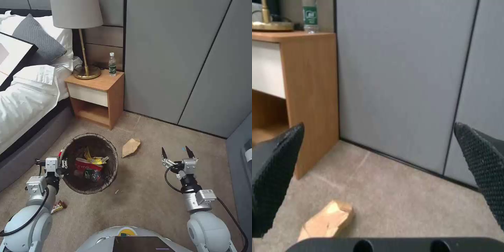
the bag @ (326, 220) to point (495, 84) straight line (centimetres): 66.8
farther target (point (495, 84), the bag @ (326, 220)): point (495, 84)
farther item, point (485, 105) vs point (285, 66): point (485, 105)
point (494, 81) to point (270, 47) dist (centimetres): 77.9
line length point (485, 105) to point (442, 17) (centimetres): 28.8
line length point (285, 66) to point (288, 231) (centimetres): 42.0
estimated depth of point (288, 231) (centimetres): 53.8
